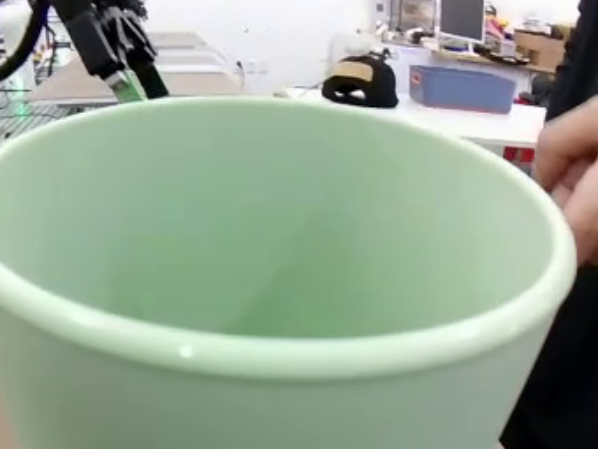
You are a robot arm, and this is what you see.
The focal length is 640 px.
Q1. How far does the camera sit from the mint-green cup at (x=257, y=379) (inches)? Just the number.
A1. 2.1

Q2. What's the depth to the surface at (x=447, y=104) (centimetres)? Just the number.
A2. 165.6

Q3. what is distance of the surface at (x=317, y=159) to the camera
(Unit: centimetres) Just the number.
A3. 12.2

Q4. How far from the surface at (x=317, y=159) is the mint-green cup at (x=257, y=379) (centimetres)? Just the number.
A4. 7.4

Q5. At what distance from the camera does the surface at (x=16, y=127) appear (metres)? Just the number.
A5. 1.807

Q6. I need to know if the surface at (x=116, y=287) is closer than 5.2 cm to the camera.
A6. no

